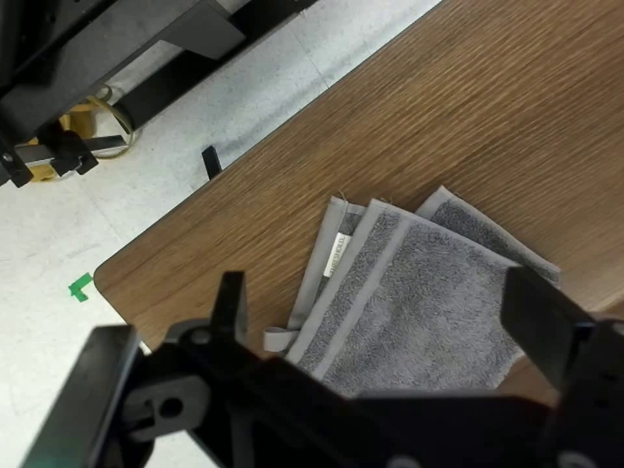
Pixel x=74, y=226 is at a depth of 111.9cm.
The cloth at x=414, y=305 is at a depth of 41.0cm.
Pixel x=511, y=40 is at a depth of 36.0cm.
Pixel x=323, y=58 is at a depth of 101.7cm.
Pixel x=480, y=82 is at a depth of 36.8cm.
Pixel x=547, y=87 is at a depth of 36.8cm.
